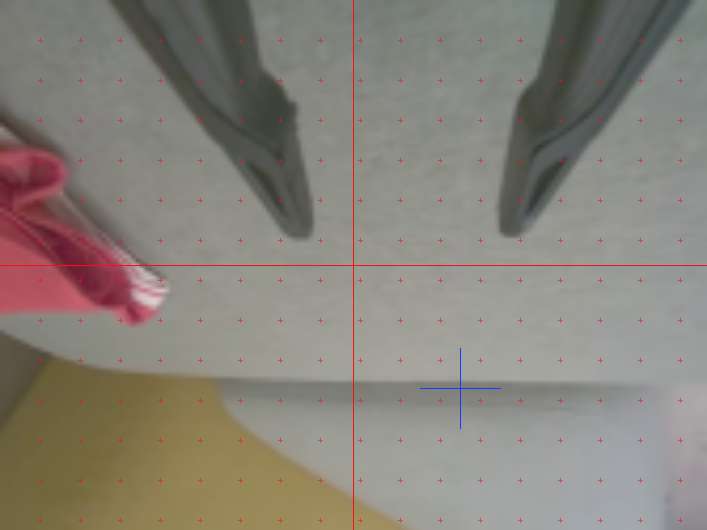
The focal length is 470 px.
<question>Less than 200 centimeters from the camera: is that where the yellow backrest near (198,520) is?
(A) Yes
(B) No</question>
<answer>(A)</answer>
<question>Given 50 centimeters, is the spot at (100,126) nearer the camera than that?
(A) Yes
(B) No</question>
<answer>(A)</answer>
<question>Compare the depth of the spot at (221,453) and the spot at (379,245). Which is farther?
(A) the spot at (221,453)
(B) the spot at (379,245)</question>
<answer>(A)</answer>
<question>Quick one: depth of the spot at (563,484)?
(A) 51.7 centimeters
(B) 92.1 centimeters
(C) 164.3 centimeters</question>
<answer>(A)</answer>
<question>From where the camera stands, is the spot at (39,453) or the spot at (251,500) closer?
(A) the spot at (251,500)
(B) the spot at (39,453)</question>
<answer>(B)</answer>
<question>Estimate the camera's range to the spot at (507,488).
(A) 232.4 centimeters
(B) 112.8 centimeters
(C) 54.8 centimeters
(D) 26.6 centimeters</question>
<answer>(C)</answer>
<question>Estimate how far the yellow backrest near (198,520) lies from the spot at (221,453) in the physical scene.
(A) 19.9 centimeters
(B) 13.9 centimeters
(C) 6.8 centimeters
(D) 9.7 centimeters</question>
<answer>(D)</answer>
